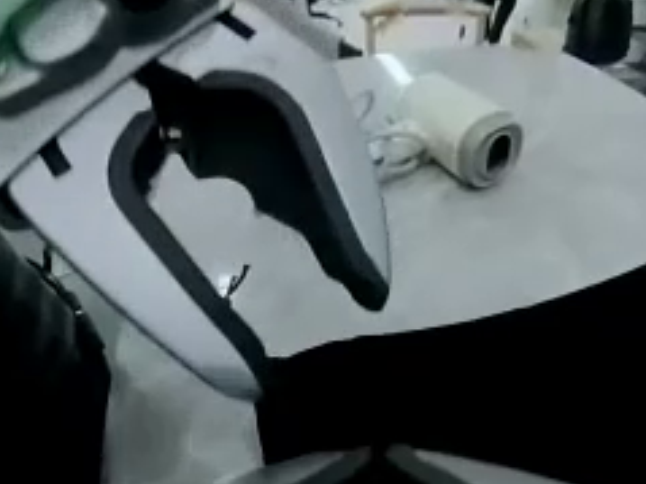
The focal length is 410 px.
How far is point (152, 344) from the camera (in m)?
0.26
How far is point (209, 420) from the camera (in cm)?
22.1
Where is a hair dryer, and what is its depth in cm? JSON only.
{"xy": [458, 141], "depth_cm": 33.8}
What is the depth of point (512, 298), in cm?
28.1
